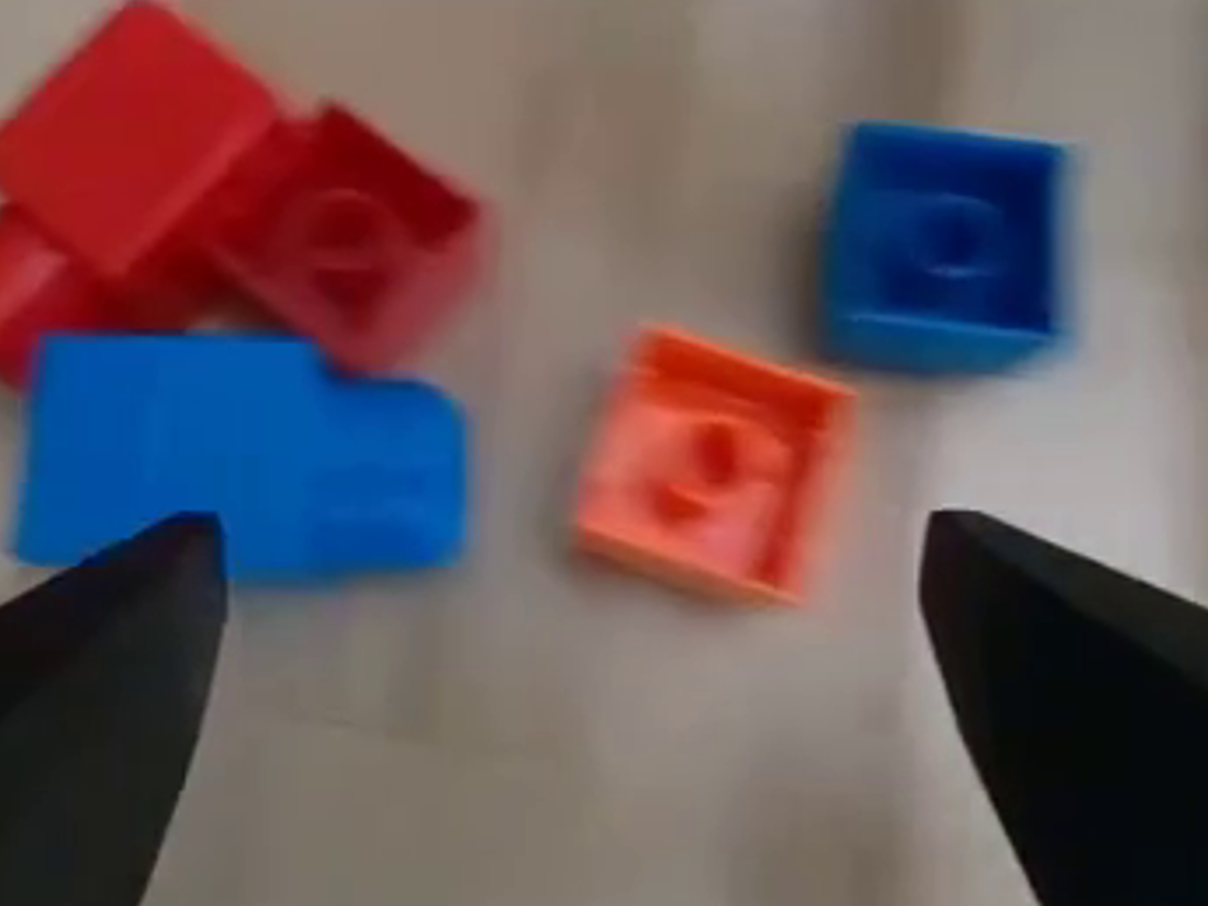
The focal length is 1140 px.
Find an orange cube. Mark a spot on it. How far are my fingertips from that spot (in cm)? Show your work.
Where the fingertips would meet: at (580, 555), depth ~ 10.9 cm
Orange cube: at (712, 466), depth ~ 16.0 cm
Forward = object depth - fingertip depth = 16.0 - 10.9 = 5.1 cm
Right of the fingertips ~ 2.4 cm
Down from the fingertips ~ -0.4 cm
Total distance = sqrt(forward**2 + right**2 + down**2) = sqrt(5.1**2 + 2.4**2 + (-0.4)**2) = 5.7 cm
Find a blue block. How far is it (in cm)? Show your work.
Location: (239, 466)
Edge pixels: (25, 442), (468, 474)
Size in the image = sqrt((468 - 25)**2 + (474 - 442)**2) = 444 px
Actual size ~ 6.0 cm
Distance = focal length * actual size / size in the image = 1140 * 6.0 / 444 = 15.4 cm
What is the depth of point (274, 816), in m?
0.163
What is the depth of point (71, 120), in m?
0.163
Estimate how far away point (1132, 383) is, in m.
0.177
